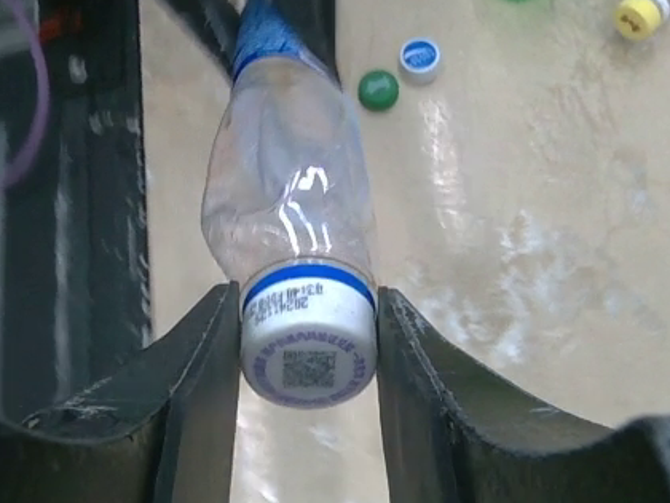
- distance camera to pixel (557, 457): 45 millimeters
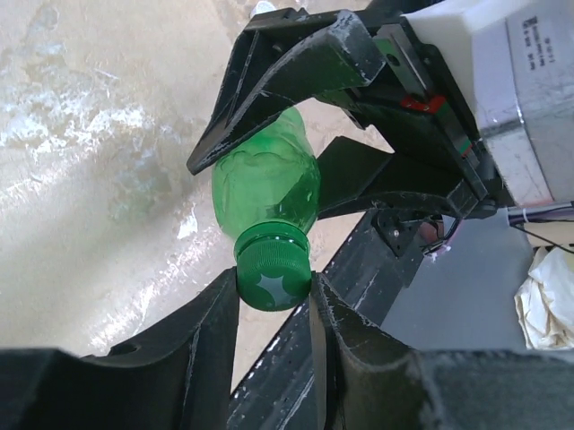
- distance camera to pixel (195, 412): 67 millimeters
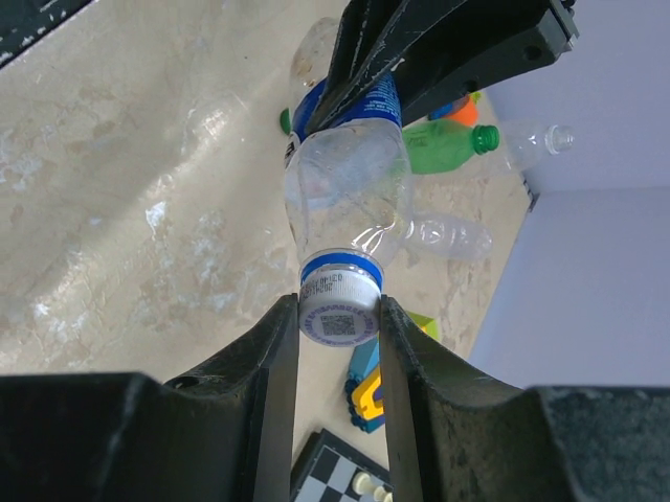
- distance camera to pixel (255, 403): 73 millimeters
